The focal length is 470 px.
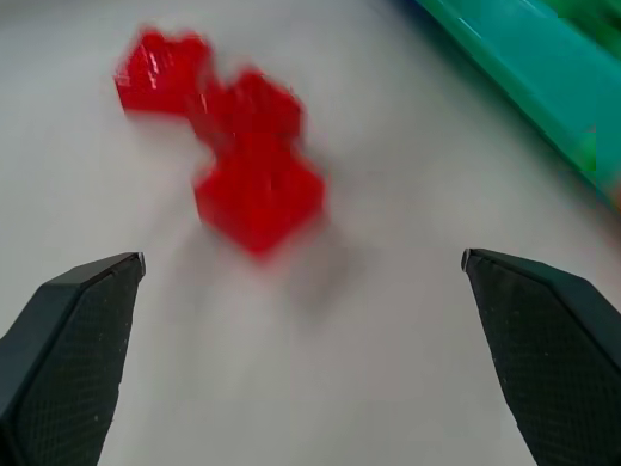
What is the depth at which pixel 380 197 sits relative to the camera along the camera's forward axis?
0.590 feet

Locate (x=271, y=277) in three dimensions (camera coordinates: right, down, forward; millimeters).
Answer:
(-13, 15, 160)

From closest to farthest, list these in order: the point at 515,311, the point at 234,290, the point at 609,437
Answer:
the point at 609,437 < the point at 515,311 < the point at 234,290

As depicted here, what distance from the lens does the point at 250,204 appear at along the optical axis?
14.6 centimetres

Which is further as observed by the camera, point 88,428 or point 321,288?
point 321,288

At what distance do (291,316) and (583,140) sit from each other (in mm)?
111

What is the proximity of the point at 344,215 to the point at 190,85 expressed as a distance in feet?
0.256

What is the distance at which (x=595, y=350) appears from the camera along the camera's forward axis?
0.217 feet

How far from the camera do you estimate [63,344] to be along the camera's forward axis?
64 mm

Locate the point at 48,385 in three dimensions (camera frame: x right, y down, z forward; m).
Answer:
(-0.034, 0.020, 0.060)

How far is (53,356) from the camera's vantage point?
6.1 cm

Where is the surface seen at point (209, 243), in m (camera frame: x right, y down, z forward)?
(-0.035, 0.003, 0.162)

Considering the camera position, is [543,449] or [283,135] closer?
[543,449]

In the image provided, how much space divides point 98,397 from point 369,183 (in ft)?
0.428

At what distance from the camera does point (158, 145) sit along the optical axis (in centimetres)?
18.5

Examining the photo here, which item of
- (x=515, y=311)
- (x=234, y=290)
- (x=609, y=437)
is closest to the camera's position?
(x=609, y=437)

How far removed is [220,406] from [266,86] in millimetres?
114

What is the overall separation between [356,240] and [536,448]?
0.099 meters

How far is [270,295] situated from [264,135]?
0.182ft

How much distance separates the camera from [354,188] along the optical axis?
0.181 m

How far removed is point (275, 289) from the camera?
0.517 ft

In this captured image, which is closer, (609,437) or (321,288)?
(609,437)

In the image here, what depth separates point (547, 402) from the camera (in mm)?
76
